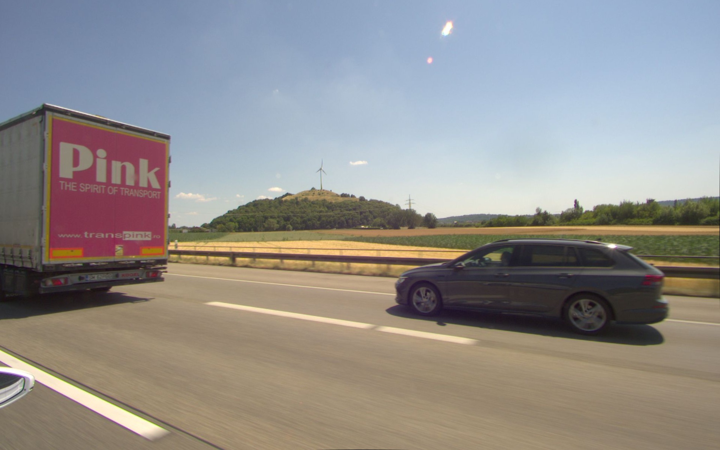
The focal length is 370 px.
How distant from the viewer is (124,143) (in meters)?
7.62

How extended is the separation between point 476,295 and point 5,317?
28.7 feet

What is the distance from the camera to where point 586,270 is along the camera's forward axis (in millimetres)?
5760

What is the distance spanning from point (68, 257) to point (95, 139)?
7.34 feet

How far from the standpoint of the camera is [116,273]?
26.1 ft

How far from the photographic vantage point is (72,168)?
266 inches

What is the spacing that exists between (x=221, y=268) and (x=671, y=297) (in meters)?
17.1

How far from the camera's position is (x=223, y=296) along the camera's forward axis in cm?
952

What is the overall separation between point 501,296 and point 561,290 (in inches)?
36.1

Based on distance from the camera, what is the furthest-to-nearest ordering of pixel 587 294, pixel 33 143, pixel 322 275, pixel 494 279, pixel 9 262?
pixel 322 275 → pixel 9 262 → pixel 33 143 → pixel 494 279 → pixel 587 294

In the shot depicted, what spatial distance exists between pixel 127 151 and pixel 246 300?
13.1ft

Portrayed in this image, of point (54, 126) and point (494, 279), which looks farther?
point (54, 126)

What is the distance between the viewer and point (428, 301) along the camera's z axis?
878 centimetres

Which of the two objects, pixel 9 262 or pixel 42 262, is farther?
pixel 9 262

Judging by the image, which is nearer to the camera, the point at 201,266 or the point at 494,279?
the point at 494,279

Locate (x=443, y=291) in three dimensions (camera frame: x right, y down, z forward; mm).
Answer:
(1557, 1064, 6872)

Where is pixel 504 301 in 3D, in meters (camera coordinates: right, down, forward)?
(2.46, 1.14, 6.29)

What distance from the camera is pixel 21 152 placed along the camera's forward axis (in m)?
7.99

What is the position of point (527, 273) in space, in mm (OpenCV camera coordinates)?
(2791, 668, 6150)

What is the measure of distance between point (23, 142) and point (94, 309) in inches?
149

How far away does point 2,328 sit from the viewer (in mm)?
6114

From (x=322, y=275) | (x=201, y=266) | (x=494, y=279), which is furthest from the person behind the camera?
(x=201, y=266)

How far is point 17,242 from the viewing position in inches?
313
